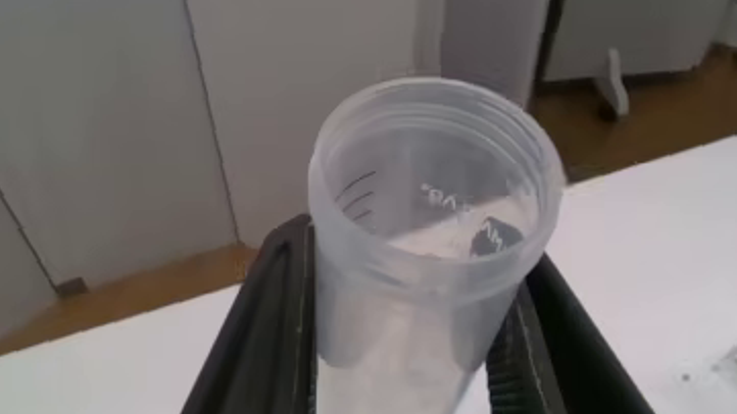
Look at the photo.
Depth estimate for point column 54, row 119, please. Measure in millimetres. 1092
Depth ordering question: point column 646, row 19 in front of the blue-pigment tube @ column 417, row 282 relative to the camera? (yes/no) No.
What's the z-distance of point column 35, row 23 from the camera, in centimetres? 98.6
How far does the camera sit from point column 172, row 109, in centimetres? 116.9
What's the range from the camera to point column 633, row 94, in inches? 71.0
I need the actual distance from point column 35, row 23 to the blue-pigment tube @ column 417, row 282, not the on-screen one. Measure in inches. 42.0
